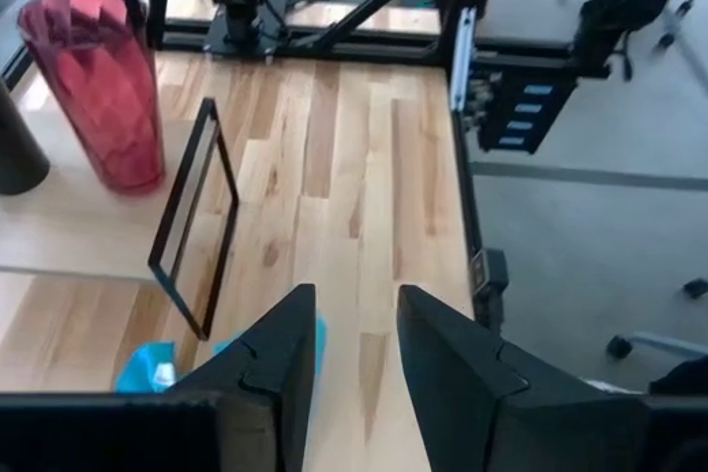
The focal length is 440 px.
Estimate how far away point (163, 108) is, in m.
0.71
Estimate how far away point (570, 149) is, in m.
1.91
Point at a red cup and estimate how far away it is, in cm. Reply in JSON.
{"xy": [92, 53], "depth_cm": 30.2}
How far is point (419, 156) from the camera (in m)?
0.66
